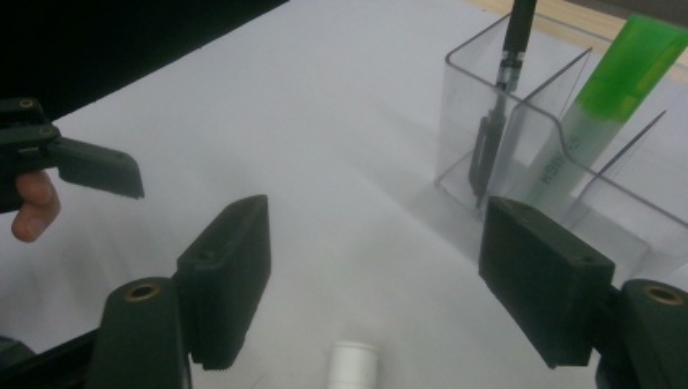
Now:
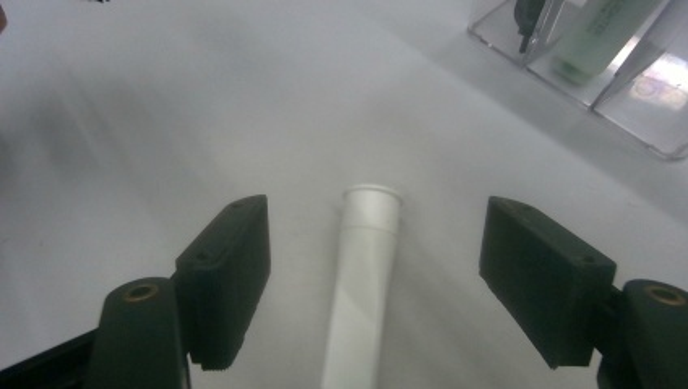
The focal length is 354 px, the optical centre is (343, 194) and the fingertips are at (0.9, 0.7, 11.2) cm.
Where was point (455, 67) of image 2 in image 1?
[424, 216]
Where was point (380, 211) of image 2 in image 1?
[360, 367]
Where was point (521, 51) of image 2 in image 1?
[477, 207]
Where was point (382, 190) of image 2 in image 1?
[362, 347]
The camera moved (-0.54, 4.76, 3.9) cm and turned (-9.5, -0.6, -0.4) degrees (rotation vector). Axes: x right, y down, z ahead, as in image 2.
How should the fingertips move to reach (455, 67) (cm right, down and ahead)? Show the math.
In image 1: (424, 216)
Lens distortion: small
Without the rotation = (424, 216) rotated by (9.5, 0.6, 0.4) degrees = (428, 158)
Parallax in y = 158 - 67 = 91 px
Pixels from centre = 158 - 194 = -36 px
Depth = (focal length × move down - pixels from centre × move ahead) / parallax = (354 × 4.76 - (-36) × 3.9) / 91 = (1685.04 - (-140.4)) / 91 = 1825.44 / 91 = 20.1 cm
Right of the camera = (x - centre x) × depth / focal length = (455 - 343) × 20.1 / 354 = 6.4 cm
Down from the camera = (y - centre y) × depth / focal length = (67 - 194) × 20.1 / 354 = -7.2 cm
From the fingertips = (right, down, depth) - fingertips = (6.4, -7.2, 20.1) - (0.9, 0.7, 11.2) = (5.5, -7.9, 8.9) cm
Would closing now pinch that exact spot? no
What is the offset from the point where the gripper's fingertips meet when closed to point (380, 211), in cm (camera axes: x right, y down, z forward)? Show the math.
In image 1: (360, 367)
Lens distortion: small
Without the rotation = (360, 367) rotated by (9.5, 0.6, 0.4) degrees = (362, 299)
Parallax in y = 299 - 211 = 88 px
Pixels from centre = 299 - 194 = 105 px
Depth = (focal length × move down - pixels from centre × move ahead) / parallax = (354 × 4.76 - 105 × 3.9) / 88 = (1685.04 - 409.5) / 88 = 1275.54 / 88 = 14.5 cm
Right of the camera = (x - centre x) × depth / focal length = (380 - 343) × 14.5 / 354 = 1.5 cm
Down from the camera = (y - centre y) × depth / focal length = (211 - 194) × 14.5 / 354 = 0.7 cm
From the fingertips = (right, down, depth) - fingertips = (1.5, 0.7, 14.5) - (0.9, 0.7, 11.2) = (0.6, 0.0, 3.3) cm
Would closing now pinch that exact spot? no
